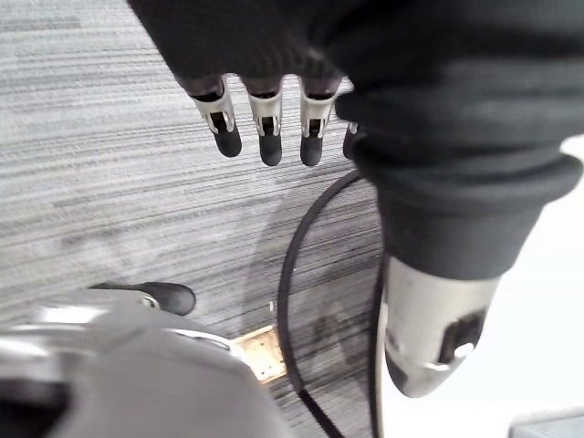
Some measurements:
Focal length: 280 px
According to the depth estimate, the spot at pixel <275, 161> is 197 mm from the camera.
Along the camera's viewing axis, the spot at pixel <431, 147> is 51 mm out.
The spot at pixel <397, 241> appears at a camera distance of 68 mm.
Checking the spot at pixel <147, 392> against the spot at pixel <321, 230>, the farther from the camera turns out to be the spot at pixel <321, 230>.
